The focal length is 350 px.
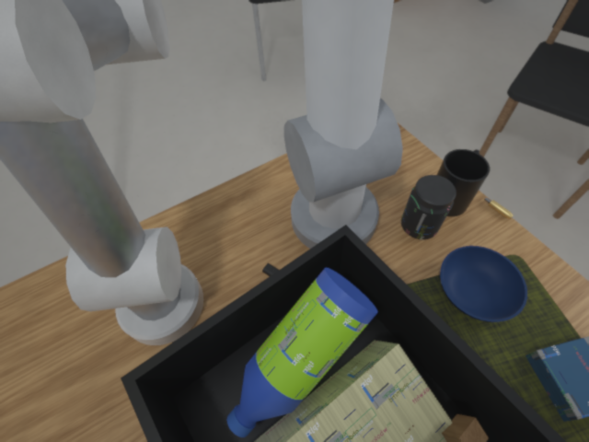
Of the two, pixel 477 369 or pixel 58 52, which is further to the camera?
pixel 477 369

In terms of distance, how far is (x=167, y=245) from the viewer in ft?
1.392

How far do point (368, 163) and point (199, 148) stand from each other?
5.006 feet

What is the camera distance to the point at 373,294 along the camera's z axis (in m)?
0.465

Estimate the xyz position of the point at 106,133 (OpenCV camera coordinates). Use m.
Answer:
(-1.011, -0.467, 1.896)

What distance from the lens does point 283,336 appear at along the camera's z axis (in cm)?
35.8

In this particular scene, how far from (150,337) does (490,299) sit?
475mm

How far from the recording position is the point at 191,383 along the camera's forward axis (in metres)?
0.458

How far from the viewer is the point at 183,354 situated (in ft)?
1.254

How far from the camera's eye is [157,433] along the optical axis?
1.071ft

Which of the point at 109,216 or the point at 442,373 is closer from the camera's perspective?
the point at 109,216

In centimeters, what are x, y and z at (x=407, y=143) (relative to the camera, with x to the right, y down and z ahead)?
(22.2, -15.3, 69.5)

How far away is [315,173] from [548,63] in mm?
1423

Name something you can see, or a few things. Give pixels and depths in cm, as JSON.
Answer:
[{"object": "mug", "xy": [466, 169], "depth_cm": 58.3}, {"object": "jar", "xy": [428, 206], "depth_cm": 50.1}, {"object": "bowl", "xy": [483, 284], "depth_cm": 51.9}, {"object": "block", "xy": [465, 430], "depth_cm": 33.6}]

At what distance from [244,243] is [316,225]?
0.123 meters

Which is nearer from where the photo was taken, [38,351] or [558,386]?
[558,386]

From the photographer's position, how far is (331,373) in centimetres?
45.9

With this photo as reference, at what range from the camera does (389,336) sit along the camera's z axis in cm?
48.2
